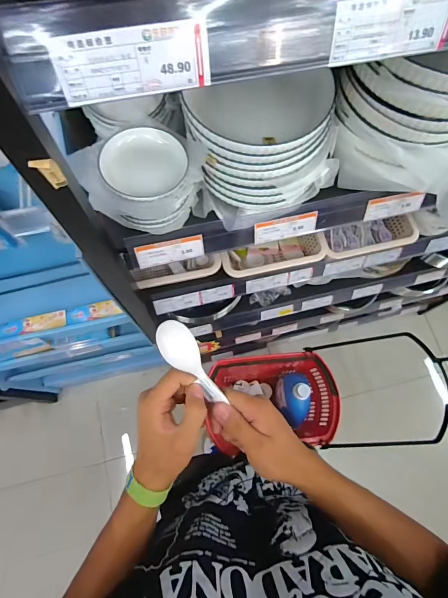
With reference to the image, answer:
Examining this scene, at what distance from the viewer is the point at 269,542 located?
0.352m

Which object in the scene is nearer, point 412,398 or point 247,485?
point 247,485

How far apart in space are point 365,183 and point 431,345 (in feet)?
4.886

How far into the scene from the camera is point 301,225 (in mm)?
512

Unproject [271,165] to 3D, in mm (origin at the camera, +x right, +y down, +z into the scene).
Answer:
(57, -159, 408)

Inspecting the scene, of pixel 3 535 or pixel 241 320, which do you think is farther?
pixel 3 535

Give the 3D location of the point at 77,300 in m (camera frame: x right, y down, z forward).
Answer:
(-0.418, 0.005, 0.975)

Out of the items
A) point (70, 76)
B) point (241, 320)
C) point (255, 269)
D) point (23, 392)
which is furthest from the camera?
point (23, 392)

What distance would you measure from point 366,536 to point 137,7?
0.510 m

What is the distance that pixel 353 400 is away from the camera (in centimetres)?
186.4

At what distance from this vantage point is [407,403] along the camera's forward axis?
164.9cm

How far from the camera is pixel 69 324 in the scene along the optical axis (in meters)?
0.810

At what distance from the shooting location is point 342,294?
1.012m

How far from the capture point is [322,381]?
1351 mm

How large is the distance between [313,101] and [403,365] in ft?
4.966

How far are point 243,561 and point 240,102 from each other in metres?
0.496

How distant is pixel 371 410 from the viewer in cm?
179.5

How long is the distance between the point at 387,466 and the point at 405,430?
303mm

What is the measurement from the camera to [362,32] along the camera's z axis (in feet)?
0.810

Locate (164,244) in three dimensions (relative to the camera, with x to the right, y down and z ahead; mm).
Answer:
(-84, -77, 481)

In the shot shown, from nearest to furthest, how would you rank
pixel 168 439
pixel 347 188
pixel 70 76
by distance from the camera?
1. pixel 70 76
2. pixel 168 439
3. pixel 347 188

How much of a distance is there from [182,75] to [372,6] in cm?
13.9

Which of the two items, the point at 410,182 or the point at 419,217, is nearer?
the point at 410,182
